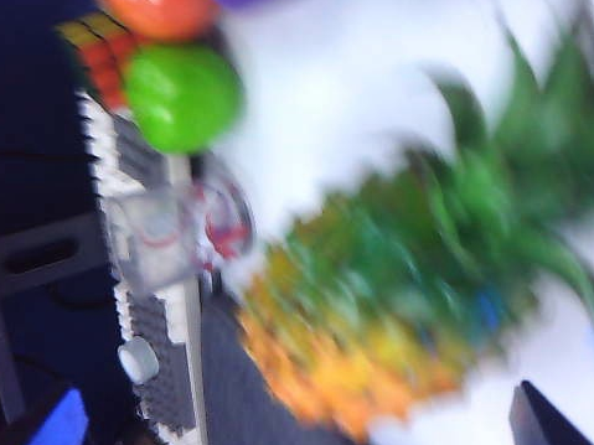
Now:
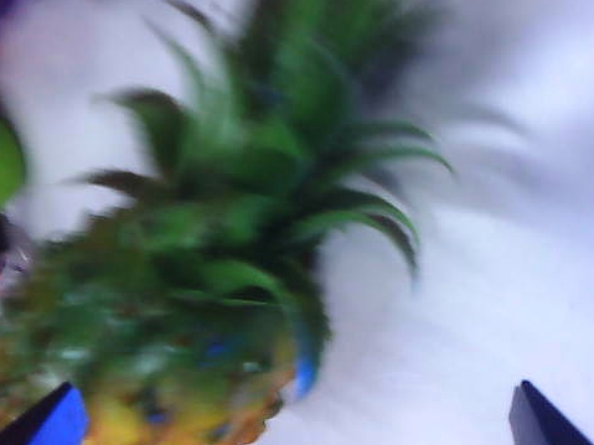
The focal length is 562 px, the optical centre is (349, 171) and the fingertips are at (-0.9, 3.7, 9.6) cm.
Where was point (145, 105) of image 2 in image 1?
[449, 89]
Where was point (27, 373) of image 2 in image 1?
[319, 287]
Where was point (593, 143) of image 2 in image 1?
out of view
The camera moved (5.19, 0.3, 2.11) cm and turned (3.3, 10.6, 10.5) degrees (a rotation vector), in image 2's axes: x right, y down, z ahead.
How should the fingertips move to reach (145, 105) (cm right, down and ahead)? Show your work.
Same point in image 1: (449, 89)
Lens distortion: small
Without the rotation = (449, 89) rotated by (-3.3, -10.6, -10.5) degrees = (331, 116)
Shift in x = 331 - 145 = 186 px
Pixels from centre = 331 - 349 = -18 px
Depth = (focal length * move right - pixels from centre * move ahead) / shift = (562 * 5.19 - (-18) * 2.11) / 186 = (2916.78 - (-37.98)) / 186 = 2954.76 / 186 = 15.9 cm
Right of the camera = (x - centre x) * depth / focal length = (145 - 349) * 15.9 / 562 = -5.8 cm
Down from the camera = (y - centre y) * depth / focal length = (105 - 171) * 15.9 / 562 = -1.9 cm
Offset = (right, down, depth) - fingertips = (-5.8, -1.9, 15.9) - (-0.9, 3.7, 9.6) = (-4.9, -5.6, 6.3) cm
Is that point where the fingertips would close? no
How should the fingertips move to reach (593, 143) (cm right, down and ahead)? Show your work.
Same point in image 1: out of view, so can't triangulate
Estimated depth ~ 13.8 cm
Right of the camera = (x - centre x) * depth / focal length = (593 - 349) * 13.8 / 562 = 6.0 cm
Down from the camera = (y - centre y) * depth / focal length = (143 - 171) * 13.8 / 562 = -0.7 cm
Offset = (right, down, depth) - fingertips = (6.0, -0.7, 13.8) - (-0.9, 3.7, 9.6) = (6.9, -4.4, 4.2) cm
Is that point where the fingertips would close? no
